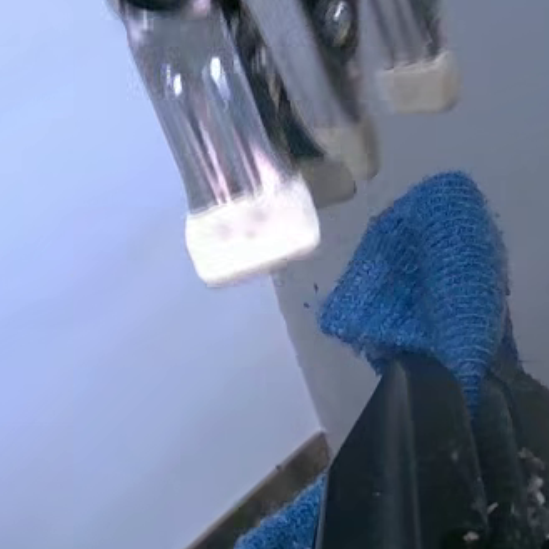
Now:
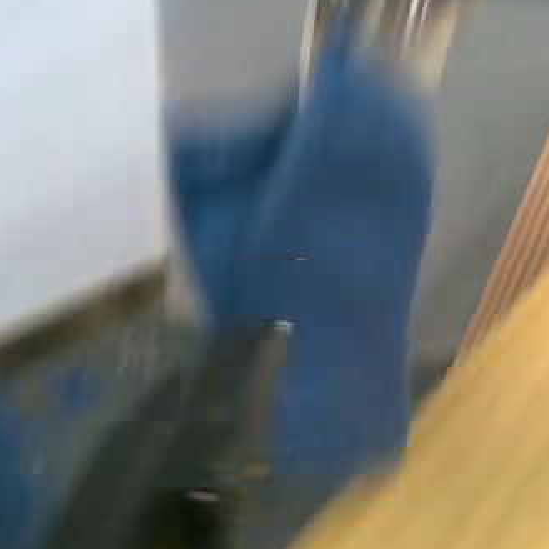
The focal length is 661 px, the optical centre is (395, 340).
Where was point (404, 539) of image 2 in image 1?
out of view
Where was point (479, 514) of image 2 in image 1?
out of view
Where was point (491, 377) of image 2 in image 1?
out of view
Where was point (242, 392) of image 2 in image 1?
on the gripper
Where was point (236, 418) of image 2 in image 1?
on the gripper
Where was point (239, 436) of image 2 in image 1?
on the gripper
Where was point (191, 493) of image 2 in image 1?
on the gripper
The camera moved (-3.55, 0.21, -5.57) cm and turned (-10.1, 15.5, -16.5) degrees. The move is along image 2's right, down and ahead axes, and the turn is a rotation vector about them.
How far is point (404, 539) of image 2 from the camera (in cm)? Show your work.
Match in image 1: out of view, so can't triangulate
Estimated depth ≈ 31.8 cm
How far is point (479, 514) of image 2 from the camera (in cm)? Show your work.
Match in image 1: out of view, so can't triangulate
Estimated depth ≈ 32.9 cm
